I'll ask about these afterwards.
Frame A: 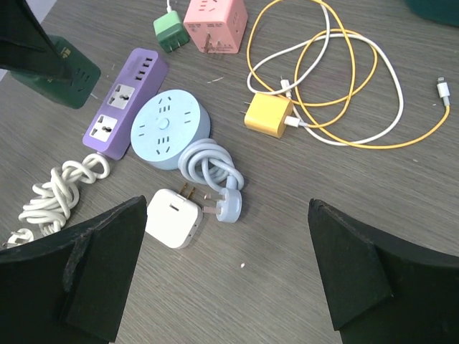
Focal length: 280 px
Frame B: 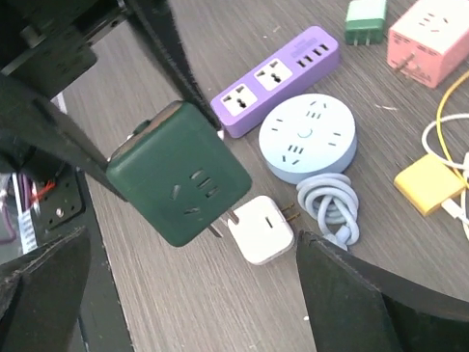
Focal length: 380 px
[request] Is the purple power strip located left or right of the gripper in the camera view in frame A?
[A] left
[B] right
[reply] [A]
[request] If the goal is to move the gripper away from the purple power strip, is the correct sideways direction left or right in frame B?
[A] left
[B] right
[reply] [A]
